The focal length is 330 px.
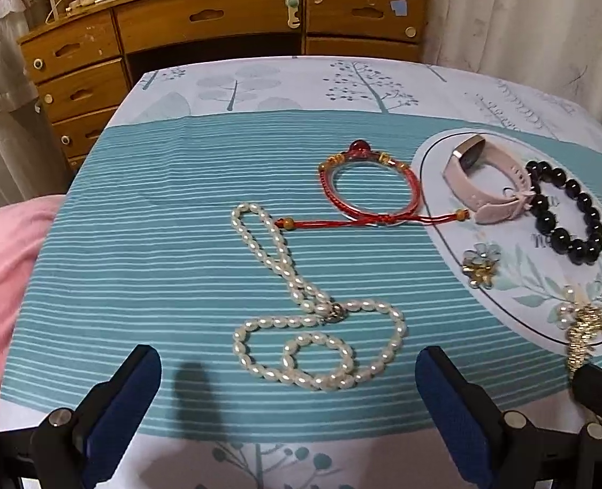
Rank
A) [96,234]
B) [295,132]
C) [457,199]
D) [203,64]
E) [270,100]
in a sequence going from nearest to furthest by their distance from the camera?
[96,234] < [457,199] < [295,132] < [270,100] < [203,64]

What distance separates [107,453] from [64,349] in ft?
0.283

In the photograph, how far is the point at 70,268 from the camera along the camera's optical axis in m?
0.150

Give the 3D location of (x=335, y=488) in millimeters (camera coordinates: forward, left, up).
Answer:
(93, -14, -86)

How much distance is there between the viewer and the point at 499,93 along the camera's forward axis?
0.312 metres

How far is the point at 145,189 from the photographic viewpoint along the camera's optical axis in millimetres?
187

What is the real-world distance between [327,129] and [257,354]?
0.551ft

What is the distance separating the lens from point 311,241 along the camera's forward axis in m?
0.163

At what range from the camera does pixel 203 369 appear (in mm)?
121

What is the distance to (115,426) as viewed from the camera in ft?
0.229

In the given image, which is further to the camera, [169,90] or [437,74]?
[437,74]

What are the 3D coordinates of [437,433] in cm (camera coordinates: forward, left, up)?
(10.5, -5.5, -7.3)

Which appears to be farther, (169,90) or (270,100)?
(169,90)

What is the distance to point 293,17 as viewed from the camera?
69.5 centimetres

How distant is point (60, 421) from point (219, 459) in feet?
0.203

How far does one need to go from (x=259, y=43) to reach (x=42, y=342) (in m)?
0.853

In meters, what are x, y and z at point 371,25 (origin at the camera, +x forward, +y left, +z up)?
(0.723, -0.195, 0.585)

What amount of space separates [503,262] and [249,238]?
0.453 ft

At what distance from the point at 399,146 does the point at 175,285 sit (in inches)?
6.83

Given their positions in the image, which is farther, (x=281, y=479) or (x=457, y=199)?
(x=457, y=199)

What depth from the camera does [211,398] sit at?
0.374 ft

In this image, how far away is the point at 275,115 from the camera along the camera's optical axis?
241 millimetres

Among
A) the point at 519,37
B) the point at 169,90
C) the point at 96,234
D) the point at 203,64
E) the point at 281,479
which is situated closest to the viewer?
the point at 281,479
